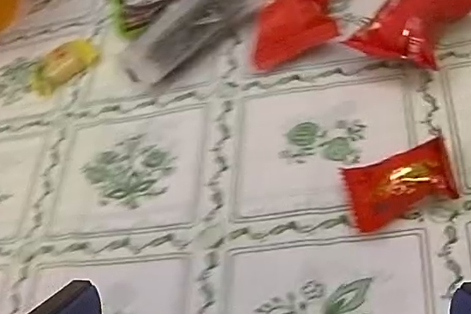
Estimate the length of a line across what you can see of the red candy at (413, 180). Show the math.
Physical size: about 4.4 cm
Opposite edges: (349, 202), (451, 168)
Apparent size = sqrt((451 - 349)^2 + (202 - 168)^2) = 108 px
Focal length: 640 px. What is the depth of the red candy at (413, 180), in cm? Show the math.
Distance from the camera = focal length * physical size / apparent size = 640 * 4.4 / 108 = 26.1 cm
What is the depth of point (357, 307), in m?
0.242
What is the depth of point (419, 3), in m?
0.297
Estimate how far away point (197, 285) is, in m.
0.267
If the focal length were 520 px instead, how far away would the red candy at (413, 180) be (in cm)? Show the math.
Distance from the camera = focal length * physical size / apparent size = 520 * 4.4 / 108 = 21.2 cm
